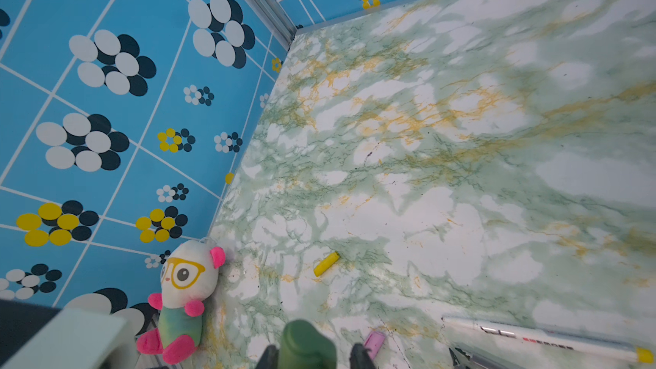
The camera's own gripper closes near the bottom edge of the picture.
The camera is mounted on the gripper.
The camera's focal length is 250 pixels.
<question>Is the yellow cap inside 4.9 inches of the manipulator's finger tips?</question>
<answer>no</answer>
